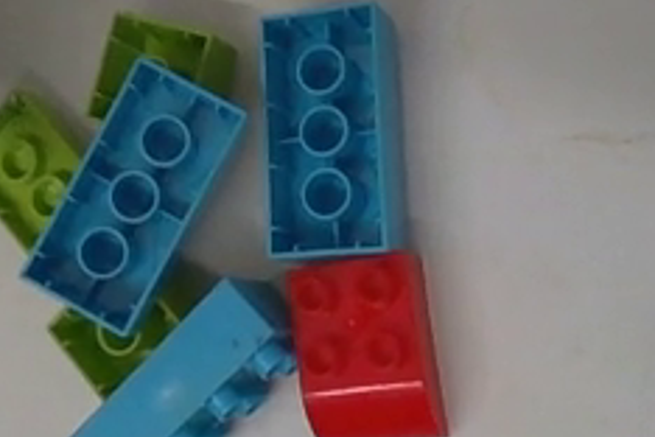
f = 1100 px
<question>If a vertical line is drawn on the image halfway between the blue lego near column 202, row 382 and the small lime green lego near column 23, row 158, is the blue lego near column 202, row 382 to its left or right?</question>
<answer>right</answer>
<question>Splitting the picture with one vertical line so the small lime green lego near column 23, row 158 and the blue brick near column 328, row 60 land on different sides, which side gets the small lime green lego near column 23, row 158: left or right?</question>
<answer>left</answer>
<question>If a cover slid in from the right edge of the image, would the blue brick near column 328, row 60 be hidden before or after the blue lego near column 202, row 382?</question>
<answer>before</answer>
